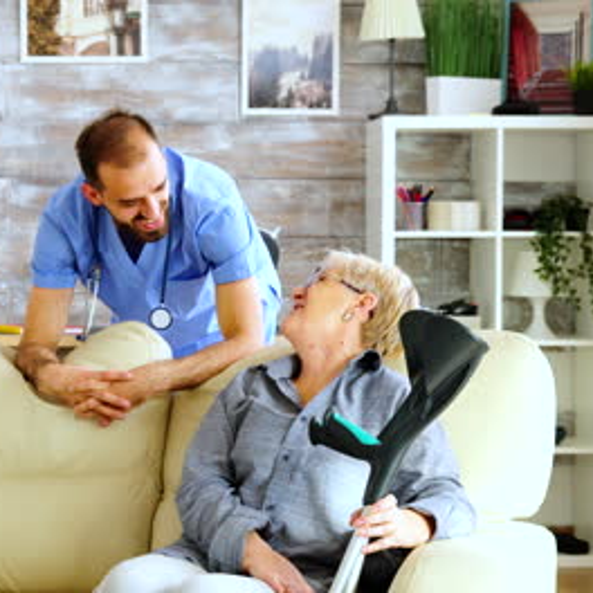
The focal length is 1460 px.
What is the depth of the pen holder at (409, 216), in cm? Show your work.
Endpoints: (395, 216), (426, 216)
Real size ≈ 10.6 cm
Size in pixels = 426 - 395 = 31 px
Depth = focal length · real size / size in pixels = 1460 · 10.6 / 31 = 499.2 cm
